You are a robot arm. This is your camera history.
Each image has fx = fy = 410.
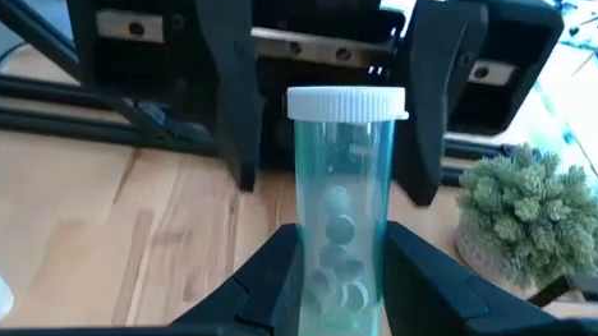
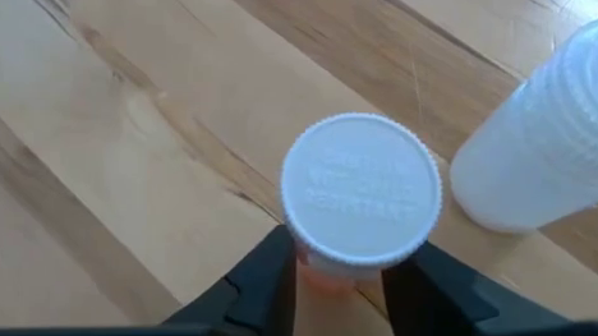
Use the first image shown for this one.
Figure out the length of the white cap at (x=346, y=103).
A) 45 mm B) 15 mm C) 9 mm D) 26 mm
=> D)
